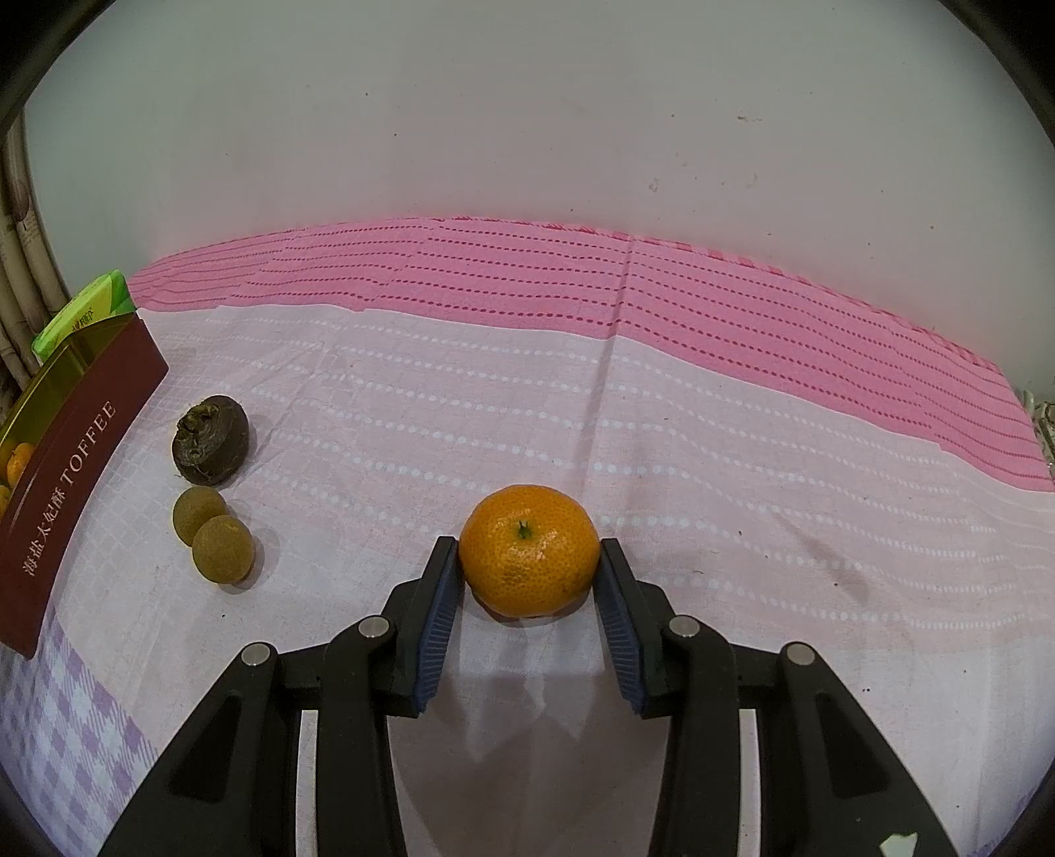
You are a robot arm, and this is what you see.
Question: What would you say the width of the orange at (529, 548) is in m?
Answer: About 0.037 m.

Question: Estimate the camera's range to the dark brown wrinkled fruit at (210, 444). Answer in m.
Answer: About 0.132 m.

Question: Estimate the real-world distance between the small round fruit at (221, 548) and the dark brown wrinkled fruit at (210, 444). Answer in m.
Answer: About 0.052 m.

